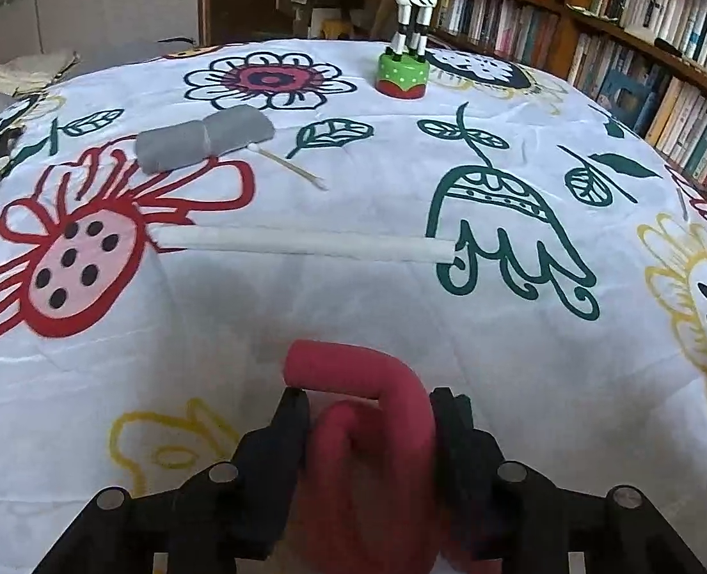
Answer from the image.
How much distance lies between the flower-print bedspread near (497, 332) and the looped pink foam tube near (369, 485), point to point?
My estimate is 8.3 cm.

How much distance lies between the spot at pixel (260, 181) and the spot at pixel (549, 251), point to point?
My estimate is 16.2 cm.

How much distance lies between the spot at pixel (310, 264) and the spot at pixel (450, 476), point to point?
My estimate is 11.2 cm.

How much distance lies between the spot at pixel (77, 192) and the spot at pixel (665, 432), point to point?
My estimate is 33.6 cm.

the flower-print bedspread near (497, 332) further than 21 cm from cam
no

